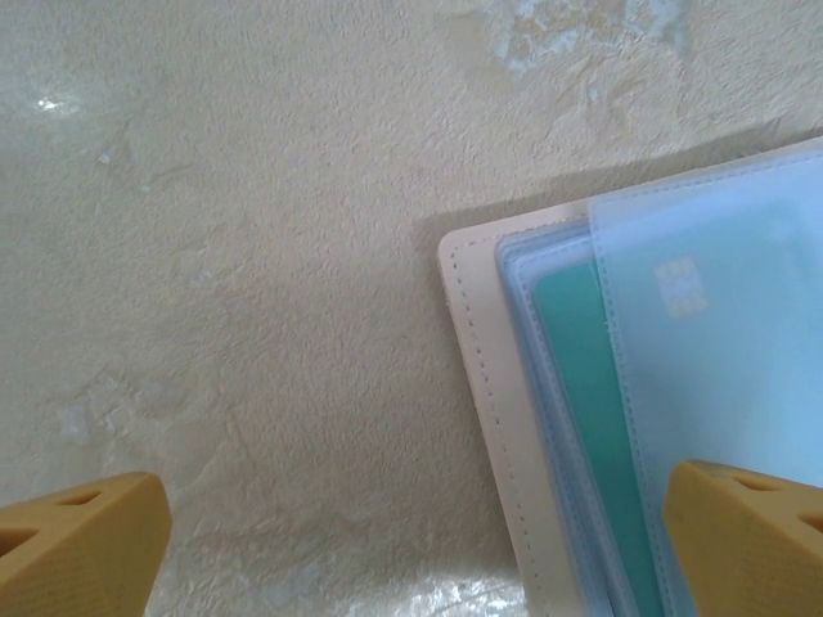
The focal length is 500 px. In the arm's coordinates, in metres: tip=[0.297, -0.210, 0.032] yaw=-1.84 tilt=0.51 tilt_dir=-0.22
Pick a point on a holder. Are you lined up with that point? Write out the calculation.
Holder: pixel (479, 386)
Where the gripper would land: (412, 465)
Error right in the image: about 0.014 m
Error up in the image: about 0.017 m
Image right, in the arm's axes = (cos(yaw), sin(yaw)) = (cos(-1.84), sin(-1.84)) = (-0.266, -0.964)
Image up, in the arm's axes = (-sin(yaw), cos(yaw)) = (0.964, -0.266)
Move = error right * image right + error up * image up = 0.014 * (-0.266, -0.964) + 0.017 * (0.964, -0.266) = (0.013, -0.018) m
New position = tip + move = (0.297, -0.210) + (0.013, -0.018) = (0.310, -0.228) m
Length of the move = sqrt(0.013^2 + (-0.018)^2) = 0.022 m
Lined up (within 0.02 m)? 0.022 >= 0.02, so no
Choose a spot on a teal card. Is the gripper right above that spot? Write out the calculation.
Teal card: pixel (578, 386)
Where the gripper would land: (412, 465)
Error right in the image: about 0.037 m
Error up in the image: about 0.016 m
Image right, in the arm's axes = (cos(yaw), sin(yaw)) = (cos(-1.84), sin(-1.84)) = (-0.266, -0.964)
Image up, in the arm's axes = (-sin(yaw), cos(yaw)) = (0.964, -0.266)
Move = error right * image right + error up * image up = 0.037 * (-0.266, -0.964) + 0.016 * (0.964, -0.266) = (0.006, -0.040) m
New position = tip + move = (0.297, -0.210) + (0.006, -0.040) = (0.303, -0.250) m
Length of the move = sqrt(0.006^2 + (-0.040)^2) = 0.040 m
Lined up (within 0.02 m)? 0.040 >= 0.02, so no
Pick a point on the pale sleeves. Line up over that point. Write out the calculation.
Pale sleeves: pixel (720, 372)
Where the gripper would land: (412, 465)
Error right in the image: about 0.069 m
Error up in the image: about 0.020 m
Image right, in the arm's axes = (cos(yaw), sin(yaw)) = (cos(-1.84), sin(-1.84)) = (-0.266, -0.964)
Image up, in the arm's axes = (-sin(yaw), cos(yaw)) = (0.964, -0.266)
Move = error right * image right + error up * image up = 0.069 * (-0.266, -0.964) + 0.020 * (0.964, -0.266) = (0.001, -0.072) m
New position = tip + move = (0.297, -0.210) + (0.001, -0.072) = (0.298, -0.282) m
Length of the move = sqrt(0.001^2 + (-0.072)^2) = 0.072 m
Lined up already (within 0.02 m)? 0.072 >= 0.02, so no
